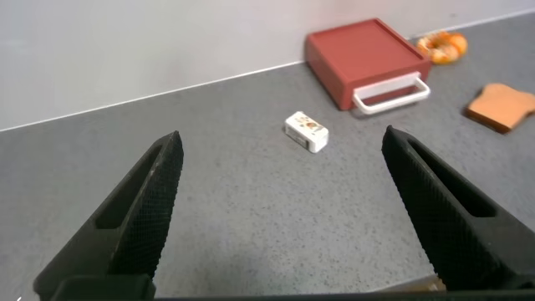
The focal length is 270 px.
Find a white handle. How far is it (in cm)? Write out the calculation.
Location: (410, 79)
Opposite edges: (355, 103), (425, 84)
Apparent size = sqrt((425 - 355)**2 + (103 - 84)**2) = 73 px
True size ~ 15.5 cm
Depth = focal length * true size / apparent size = 270 * 15.5 / 73 = 57.3 cm
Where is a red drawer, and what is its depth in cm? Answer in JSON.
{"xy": [363, 58], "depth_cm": 59.1}
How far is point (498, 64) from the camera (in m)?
0.64
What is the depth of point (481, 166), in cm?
47.2
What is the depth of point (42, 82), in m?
0.62
